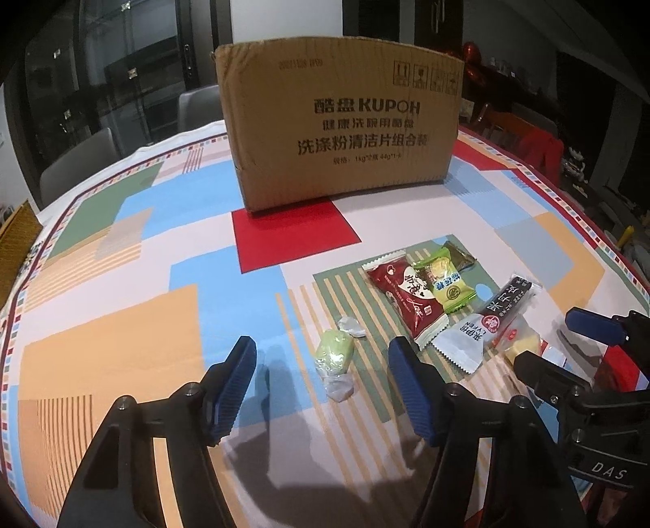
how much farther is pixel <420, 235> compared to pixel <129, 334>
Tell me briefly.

60 millimeters.

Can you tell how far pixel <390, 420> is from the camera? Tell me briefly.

109 millimeters from the camera.

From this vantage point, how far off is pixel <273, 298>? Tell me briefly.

Depth: 160 millimeters.

